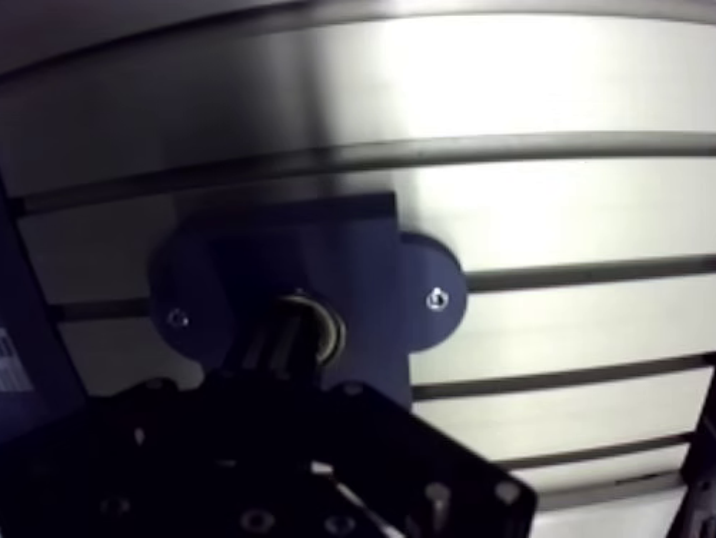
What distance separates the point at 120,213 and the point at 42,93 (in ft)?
0.185

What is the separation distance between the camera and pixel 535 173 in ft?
0.585

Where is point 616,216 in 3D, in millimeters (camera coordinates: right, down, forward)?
(94, -20, 183)

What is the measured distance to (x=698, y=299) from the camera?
0.196m

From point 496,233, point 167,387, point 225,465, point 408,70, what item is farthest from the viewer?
point 496,233

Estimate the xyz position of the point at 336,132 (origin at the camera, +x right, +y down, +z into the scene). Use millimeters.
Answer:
(-7, -44, 175)

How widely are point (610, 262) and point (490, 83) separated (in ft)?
0.284

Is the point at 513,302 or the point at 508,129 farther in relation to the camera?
the point at 513,302

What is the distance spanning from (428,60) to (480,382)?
0.434 ft

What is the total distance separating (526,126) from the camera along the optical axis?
0.560ft

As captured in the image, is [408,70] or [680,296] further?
[680,296]

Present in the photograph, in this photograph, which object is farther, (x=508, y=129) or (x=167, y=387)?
(x=508, y=129)

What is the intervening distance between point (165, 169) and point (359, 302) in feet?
0.281

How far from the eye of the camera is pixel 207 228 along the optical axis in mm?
173

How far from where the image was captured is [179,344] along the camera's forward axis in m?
0.203

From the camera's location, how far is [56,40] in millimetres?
161

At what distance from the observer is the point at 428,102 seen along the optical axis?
0.170 metres

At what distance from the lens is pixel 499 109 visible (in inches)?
6.66

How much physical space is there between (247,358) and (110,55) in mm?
118

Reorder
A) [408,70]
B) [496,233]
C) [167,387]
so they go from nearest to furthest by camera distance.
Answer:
[167,387] → [408,70] → [496,233]

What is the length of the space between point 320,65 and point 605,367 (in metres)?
0.169

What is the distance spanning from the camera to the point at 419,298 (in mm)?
191

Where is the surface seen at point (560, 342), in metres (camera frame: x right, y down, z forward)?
(0.081, 0.029, 0.208)
